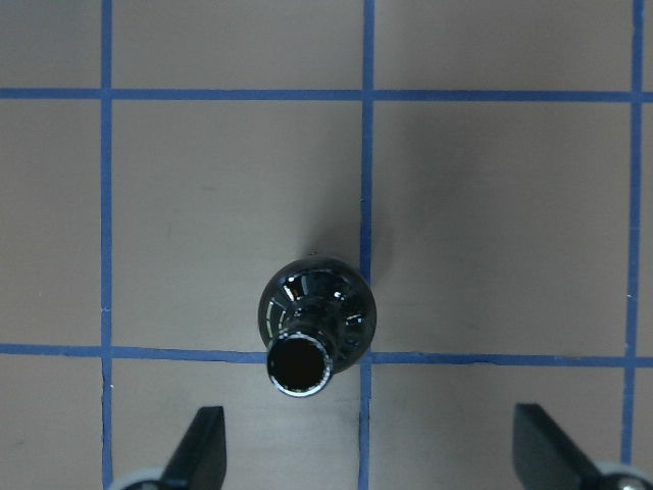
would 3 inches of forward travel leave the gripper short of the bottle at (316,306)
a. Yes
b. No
a
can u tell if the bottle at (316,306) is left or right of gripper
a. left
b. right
a
